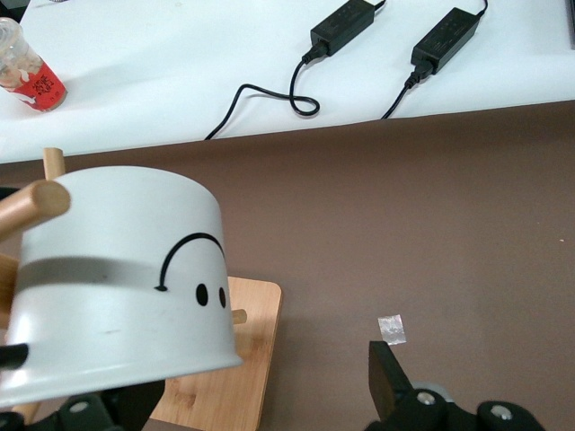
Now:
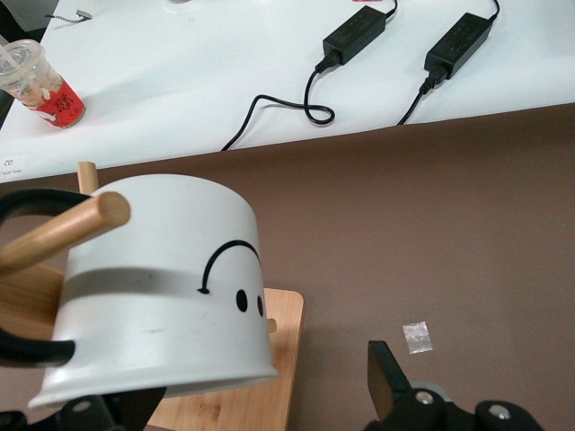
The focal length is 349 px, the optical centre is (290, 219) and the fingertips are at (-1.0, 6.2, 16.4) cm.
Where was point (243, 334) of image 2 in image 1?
[204, 327]
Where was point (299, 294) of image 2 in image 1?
[277, 285]
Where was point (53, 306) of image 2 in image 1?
[8, 294]
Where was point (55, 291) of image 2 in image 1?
[10, 278]
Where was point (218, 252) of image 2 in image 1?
[178, 245]
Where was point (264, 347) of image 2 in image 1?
[227, 339]
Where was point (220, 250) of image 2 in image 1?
[180, 244]
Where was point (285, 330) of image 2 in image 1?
[262, 321]
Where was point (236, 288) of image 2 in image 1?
[196, 282]
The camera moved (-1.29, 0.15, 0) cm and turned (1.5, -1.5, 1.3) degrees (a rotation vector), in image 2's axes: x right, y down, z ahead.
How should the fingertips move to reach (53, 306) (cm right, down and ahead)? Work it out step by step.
Same point in image 1: (8, 294)
Lens distortion: small
Corrected for the turn = (8, 294) rotated by (-1.5, 1.5, -1.3) degrees = (23, 308)
Disparity in x = 23 - 53 = -30 px
Pixels from centre = 23 - 290 = -267 px
Depth = (focal length * move right - pixels from centre * move ahead) / disparity = (349 * (-1.29) - (-267) * 0) / (-30) = (-450.21 - 0) / (-30) = -450.21 / (-30) = 15.0 cm
Right of the camera = (x - centre x) * depth / focal length = (53 - 290) * 15.0 / 349 = -10.2 cm
Down from the camera = (y - centre y) * depth / focal length = (306 - 219) * 15.0 / 349 = 3.7 cm
Offset = (right, down, depth) - fingertips = (-10.2, 3.7, 15.0) - (-1.0, 6.2, 16.4) = (-9.2, -2.5, -1.4) cm
Between the fingers? no
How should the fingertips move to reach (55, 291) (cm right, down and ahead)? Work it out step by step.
Same point in image 1: (10, 278)
Lens distortion: small
Corrected for the turn = (10, 278) rotated by (-1.5, 1.5, -1.3) degrees = (25, 292)
Disparity in x = 25 - 55 = -30 px
Pixels from centre = 25 - 290 = -265 px
Depth = (focal length * move right - pixels from centre * move ahead) / disparity = (349 * (-1.29) - (-265) * 0) / (-30) = (-450.21 - 0) / (-30) = -450.21 / (-30) = 15.0 cm
Right of the camera = (x - centre x) * depth / focal length = (55 - 290) * 15.0 / 349 = -10.1 cm
Down from the camera = (y - centre y) * depth / focal length = (291 - 219) * 15.0 / 349 = 3.1 cm
Offset = (right, down, depth) - fingertips = (-10.1, 3.1, 15.0) - (-1.0, 6.2, 16.4) = (-9.1, -3.1, -1.4) cm
Between the fingers? no
